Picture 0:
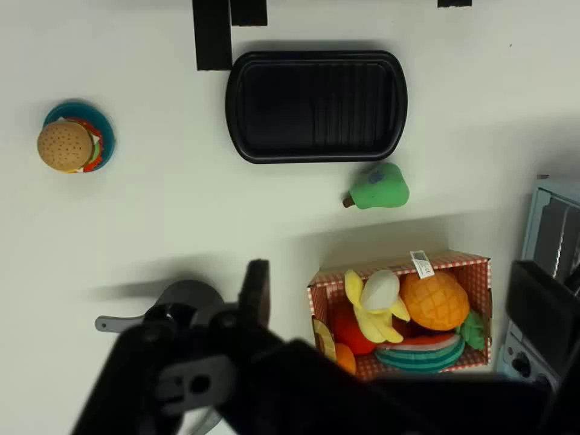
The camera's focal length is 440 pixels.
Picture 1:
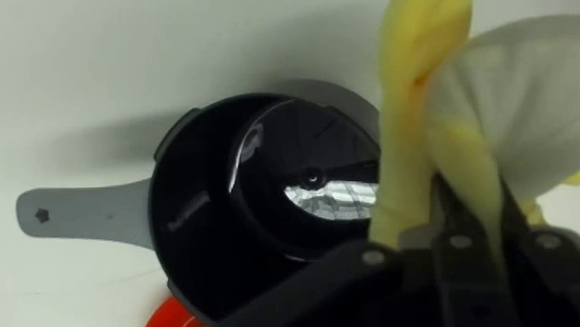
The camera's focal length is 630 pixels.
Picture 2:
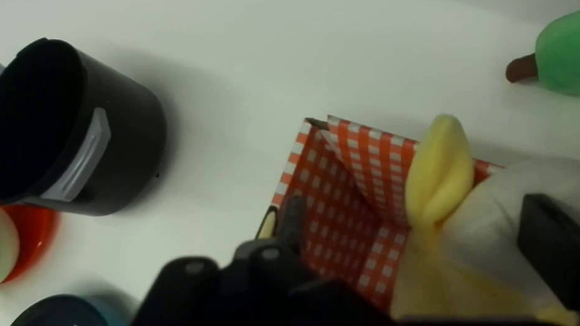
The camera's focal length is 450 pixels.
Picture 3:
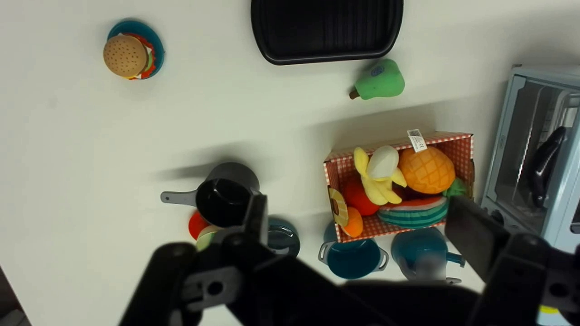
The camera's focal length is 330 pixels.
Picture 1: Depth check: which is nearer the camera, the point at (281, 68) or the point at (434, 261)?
point at (434, 261)
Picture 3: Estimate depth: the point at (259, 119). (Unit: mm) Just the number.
657
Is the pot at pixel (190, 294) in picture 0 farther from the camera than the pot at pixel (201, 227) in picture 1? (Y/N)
Y.
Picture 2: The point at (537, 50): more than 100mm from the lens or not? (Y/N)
Y.
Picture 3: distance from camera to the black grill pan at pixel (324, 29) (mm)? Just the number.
584
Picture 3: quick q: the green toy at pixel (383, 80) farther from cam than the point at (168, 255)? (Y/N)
Y.
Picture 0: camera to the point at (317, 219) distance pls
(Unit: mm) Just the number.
704
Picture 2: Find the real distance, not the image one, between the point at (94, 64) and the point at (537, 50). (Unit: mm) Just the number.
281
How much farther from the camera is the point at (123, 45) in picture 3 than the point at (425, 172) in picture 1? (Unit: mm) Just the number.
377
